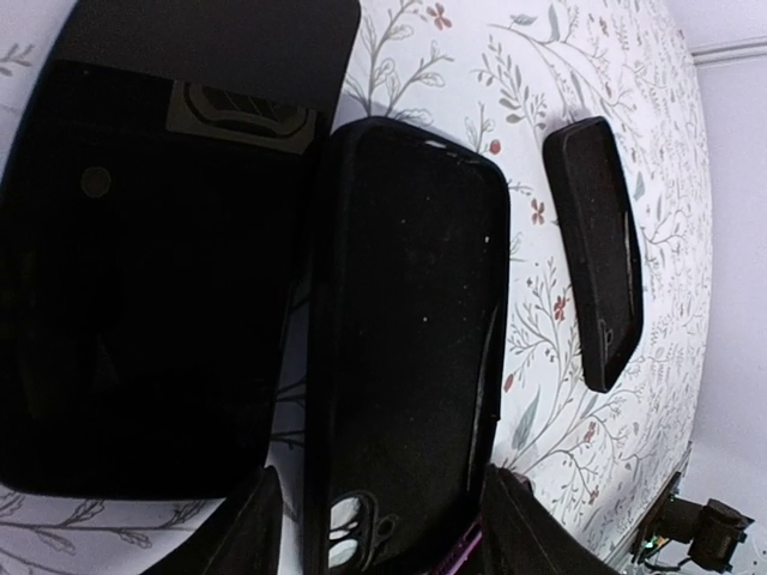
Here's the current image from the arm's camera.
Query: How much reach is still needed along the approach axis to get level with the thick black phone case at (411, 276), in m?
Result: approx. 0.045 m
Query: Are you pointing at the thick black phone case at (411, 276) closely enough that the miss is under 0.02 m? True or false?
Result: false
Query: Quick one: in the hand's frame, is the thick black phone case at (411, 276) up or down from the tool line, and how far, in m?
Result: 0.038 m up
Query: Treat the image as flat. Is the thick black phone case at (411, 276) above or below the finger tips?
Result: above
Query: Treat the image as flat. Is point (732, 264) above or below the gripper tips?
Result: above
